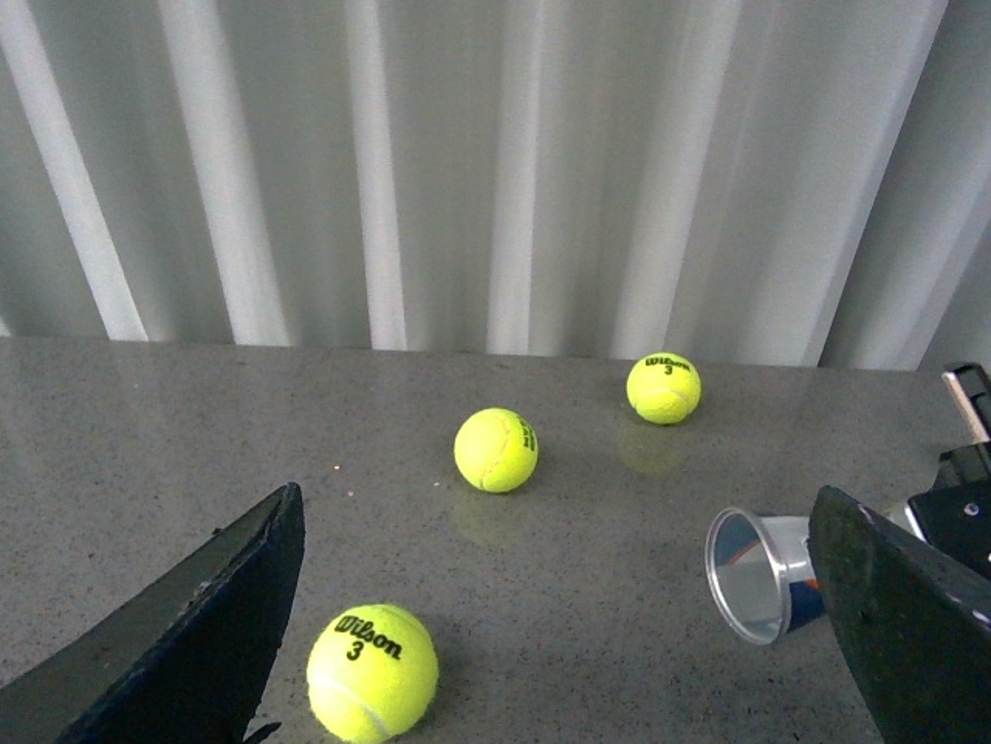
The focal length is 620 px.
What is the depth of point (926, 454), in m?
0.591
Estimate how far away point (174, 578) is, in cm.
7.5
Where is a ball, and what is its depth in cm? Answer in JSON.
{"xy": [373, 673], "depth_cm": 30.5}
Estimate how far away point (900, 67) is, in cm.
54.6
